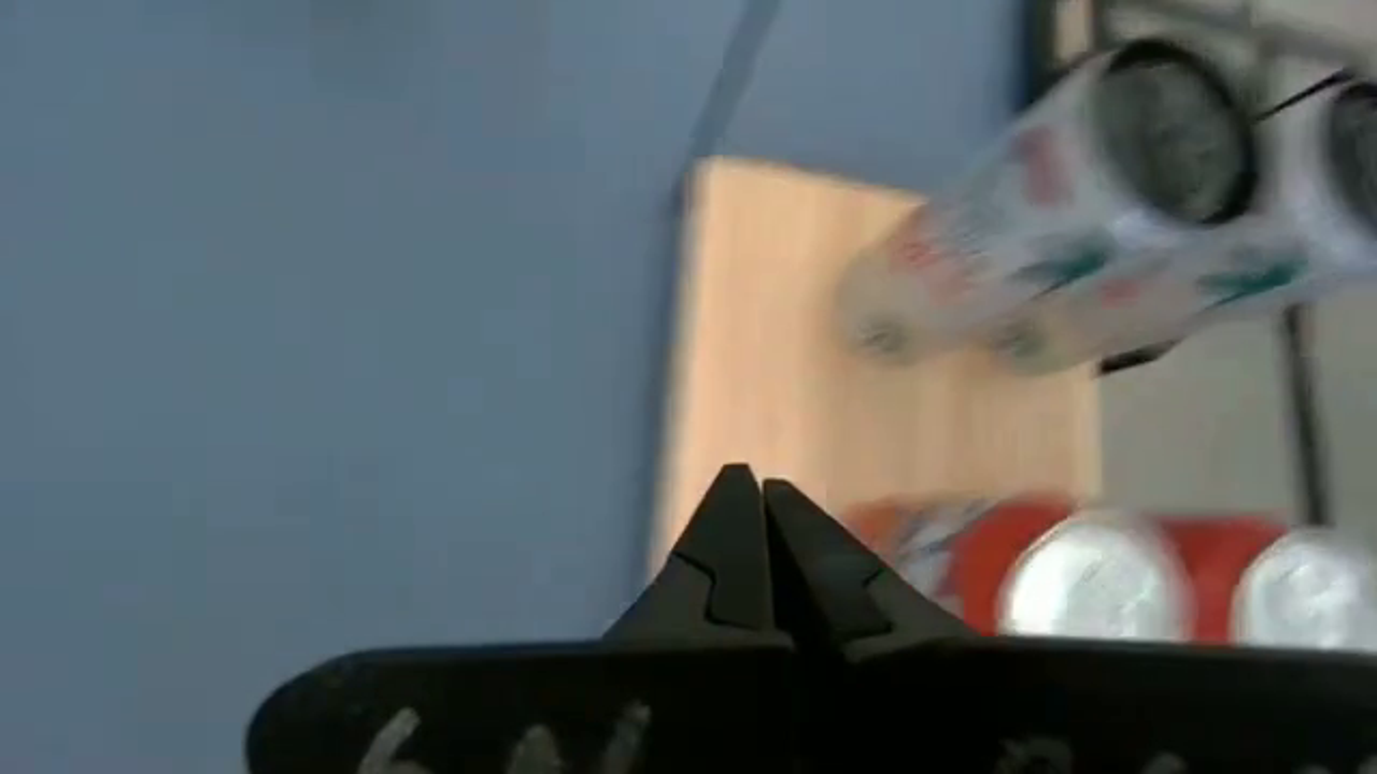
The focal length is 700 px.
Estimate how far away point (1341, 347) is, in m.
1.331
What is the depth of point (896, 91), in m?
0.395
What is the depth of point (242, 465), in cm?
29.6
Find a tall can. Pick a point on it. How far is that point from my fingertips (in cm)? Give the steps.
Where the fingertips would meet: pixel (763, 510), depth ~ 10.9 cm
Tall can: pixel (1115, 173), depth ~ 17.1 cm
Forward = object depth - fingertip depth = 17.1 - 10.9 = 6.2 cm
Right of the fingertips ~ 9.3 cm
Down from the fingertips ~ -7.3 cm
Distance = sqrt(forward**2 + right**2 + down**2) = sqrt(6.2**2 + 9.3**2 + (-7.3)**2) = 13.3 cm
